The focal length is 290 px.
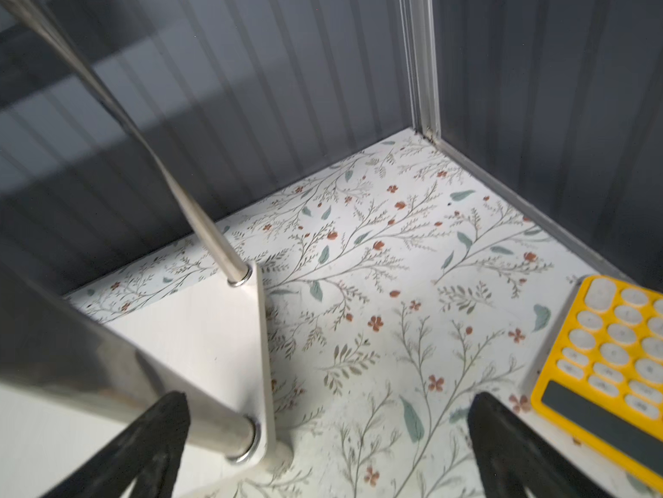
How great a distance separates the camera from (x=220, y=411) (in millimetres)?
188

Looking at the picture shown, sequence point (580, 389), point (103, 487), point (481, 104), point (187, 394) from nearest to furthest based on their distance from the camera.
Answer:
1. point (103, 487)
2. point (187, 394)
3. point (580, 389)
4. point (481, 104)

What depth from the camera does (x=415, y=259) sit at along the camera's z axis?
0.35 m

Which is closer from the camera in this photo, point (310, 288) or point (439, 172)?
point (310, 288)

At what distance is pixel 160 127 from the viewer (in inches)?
17.96

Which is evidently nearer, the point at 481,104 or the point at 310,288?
the point at 310,288

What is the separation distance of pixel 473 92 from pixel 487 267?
256 millimetres

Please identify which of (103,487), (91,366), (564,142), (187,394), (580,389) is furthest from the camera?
(564,142)

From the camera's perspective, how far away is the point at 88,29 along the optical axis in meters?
0.37

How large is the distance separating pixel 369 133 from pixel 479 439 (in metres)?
0.54

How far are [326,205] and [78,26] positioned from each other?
39.2 centimetres

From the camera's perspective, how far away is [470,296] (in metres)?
0.30

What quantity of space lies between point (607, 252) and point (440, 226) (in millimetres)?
171

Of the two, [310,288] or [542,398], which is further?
[310,288]

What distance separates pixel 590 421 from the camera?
199 mm

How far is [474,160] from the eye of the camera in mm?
485

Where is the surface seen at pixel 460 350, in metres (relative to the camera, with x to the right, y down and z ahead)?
(0.119, 0.087, 0.269)

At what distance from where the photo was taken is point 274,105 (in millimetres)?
482

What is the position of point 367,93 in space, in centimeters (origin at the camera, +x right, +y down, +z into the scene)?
(6.4, -26.1, 51.1)

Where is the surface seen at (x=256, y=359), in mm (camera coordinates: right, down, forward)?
(-66, 90, 254)

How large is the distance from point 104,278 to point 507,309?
65.8cm

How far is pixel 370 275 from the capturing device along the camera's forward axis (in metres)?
0.35

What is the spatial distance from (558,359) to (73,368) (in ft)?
0.99
